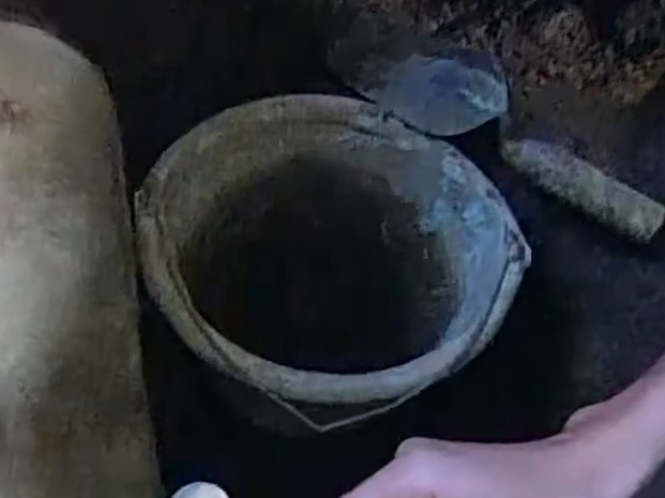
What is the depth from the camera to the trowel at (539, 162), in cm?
62.1
